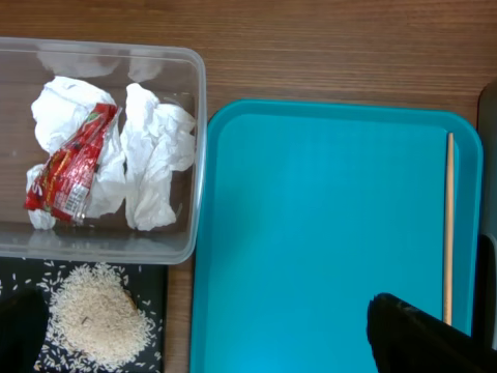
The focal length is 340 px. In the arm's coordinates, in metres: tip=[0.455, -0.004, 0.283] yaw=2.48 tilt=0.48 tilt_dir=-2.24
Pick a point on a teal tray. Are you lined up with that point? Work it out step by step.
Teal tray: at (319, 238)
Spot straight below the gripper: (206, 222)
Error right in the image ≈ 0.128 m
Error up in the image ≈ -0.017 m
Image right, in the arm's axes = (cos(yaw), sin(yaw)) = (cos(2.48), sin(2.48)) = (-0.789, 0.614)
Image up, in the arm's axes = (-sin(yaw), cos(yaw)) = (-0.614, -0.789)
Move = error right × image right + error up × image up = 0.128 × (-0.789, 0.614) + (-0.017) × (-0.614, -0.789) = (-0.091, 0.092) m
Target = tip + move = (0.455, -0.004) + (-0.091, 0.092) = (0.364, 0.088) m
Distance to move = √((-0.091)² + 0.092²) = 0.129 m
Lined up (within 0.02 m)? 0.129 ≥ 0.02, so no
